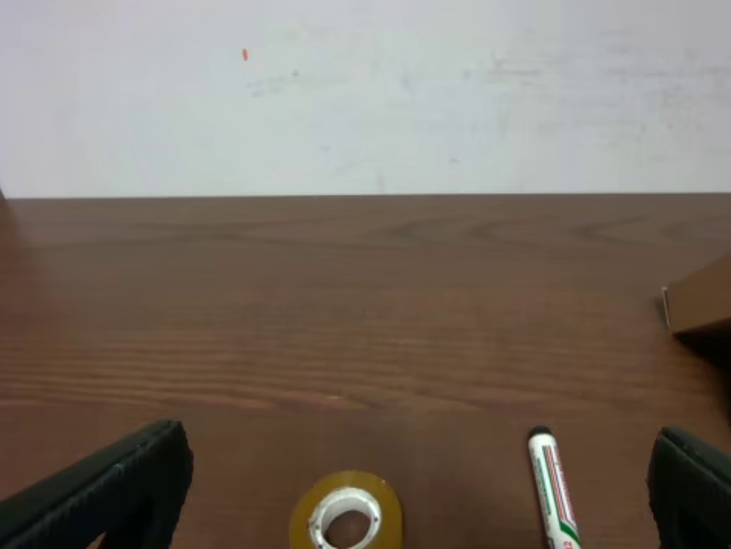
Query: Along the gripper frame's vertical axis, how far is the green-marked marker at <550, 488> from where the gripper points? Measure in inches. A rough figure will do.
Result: Shift 5 in down.
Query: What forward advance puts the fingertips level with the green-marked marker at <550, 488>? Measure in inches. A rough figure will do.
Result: About 4 in.
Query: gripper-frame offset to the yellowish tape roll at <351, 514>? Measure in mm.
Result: You'd move 34 mm left, 154 mm down and 105 mm forward.
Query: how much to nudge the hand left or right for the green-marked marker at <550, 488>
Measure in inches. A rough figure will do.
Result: About 3 in right.
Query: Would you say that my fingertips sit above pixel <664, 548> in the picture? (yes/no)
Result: Yes.
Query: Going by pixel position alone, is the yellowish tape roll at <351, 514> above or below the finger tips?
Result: The yellowish tape roll at <351, 514> appears below the finger tips in the frame.
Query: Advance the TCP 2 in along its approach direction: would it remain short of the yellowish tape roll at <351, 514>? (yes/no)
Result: Yes
